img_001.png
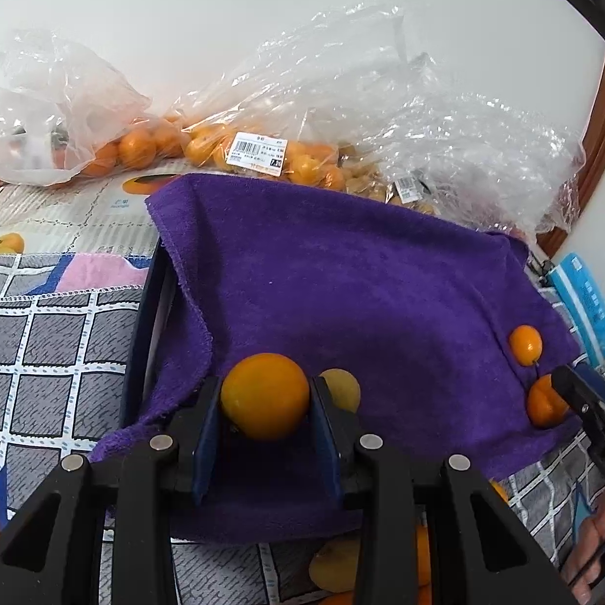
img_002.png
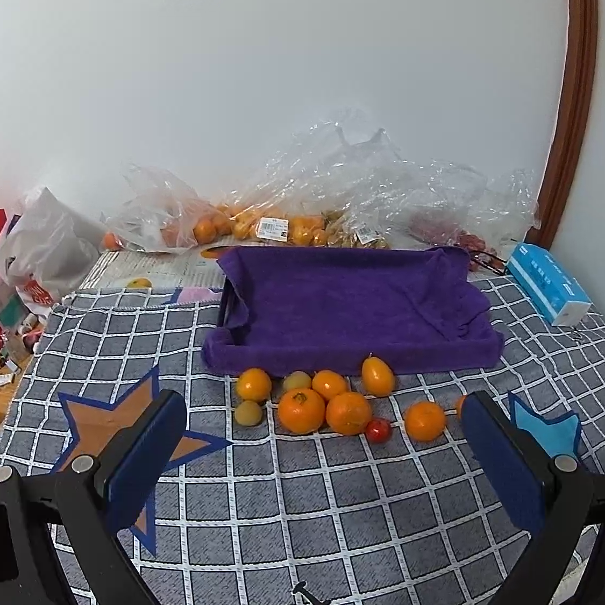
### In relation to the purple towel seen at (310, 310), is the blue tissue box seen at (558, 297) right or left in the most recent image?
right

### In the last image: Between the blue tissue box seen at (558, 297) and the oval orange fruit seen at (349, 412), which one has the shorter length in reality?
the oval orange fruit

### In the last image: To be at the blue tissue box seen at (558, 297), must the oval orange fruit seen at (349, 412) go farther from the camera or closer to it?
farther

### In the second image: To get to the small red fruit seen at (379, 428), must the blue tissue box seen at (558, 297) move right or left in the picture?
left

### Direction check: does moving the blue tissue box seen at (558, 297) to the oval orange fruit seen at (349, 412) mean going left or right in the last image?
left

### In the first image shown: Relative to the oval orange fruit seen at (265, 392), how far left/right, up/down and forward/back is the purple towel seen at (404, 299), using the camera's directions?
0.100 m to the right / 0.036 m up / 0.102 m forward

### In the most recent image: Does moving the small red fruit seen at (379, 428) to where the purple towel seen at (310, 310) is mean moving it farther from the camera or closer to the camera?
farther

